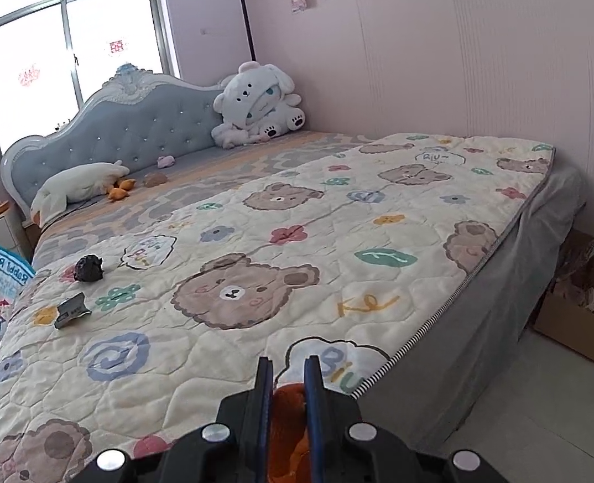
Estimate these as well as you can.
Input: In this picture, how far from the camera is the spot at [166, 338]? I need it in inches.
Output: 17.2 in
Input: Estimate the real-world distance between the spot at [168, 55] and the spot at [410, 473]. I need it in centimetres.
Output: 283.7 cm
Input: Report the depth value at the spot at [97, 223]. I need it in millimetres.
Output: 1183 mm
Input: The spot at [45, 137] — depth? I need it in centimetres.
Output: 171.6 cm
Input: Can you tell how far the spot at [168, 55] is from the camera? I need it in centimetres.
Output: 223.1 cm
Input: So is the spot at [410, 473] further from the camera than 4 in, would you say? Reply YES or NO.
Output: NO
